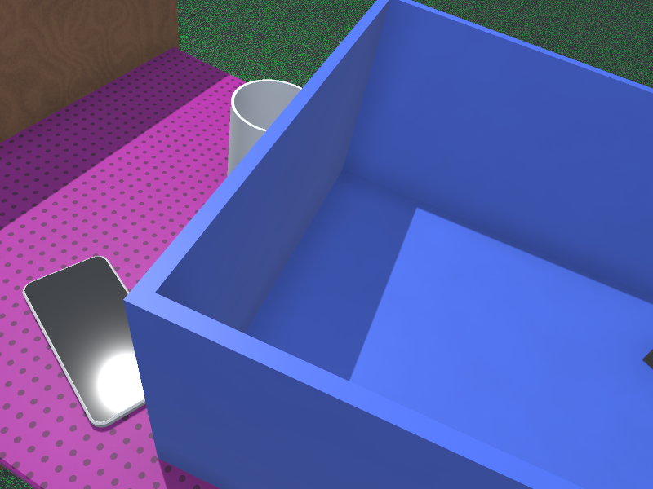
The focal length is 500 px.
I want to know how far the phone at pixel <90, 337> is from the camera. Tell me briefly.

42.1cm from the camera.

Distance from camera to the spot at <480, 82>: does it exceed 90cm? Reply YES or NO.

NO

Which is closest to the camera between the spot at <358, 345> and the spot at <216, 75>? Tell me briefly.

The spot at <358, 345>, I think.

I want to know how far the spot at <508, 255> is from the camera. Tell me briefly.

Close to 58.8cm.

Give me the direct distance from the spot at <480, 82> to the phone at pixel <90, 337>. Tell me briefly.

My estimate is 43.2cm.

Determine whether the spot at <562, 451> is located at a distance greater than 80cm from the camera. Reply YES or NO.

NO

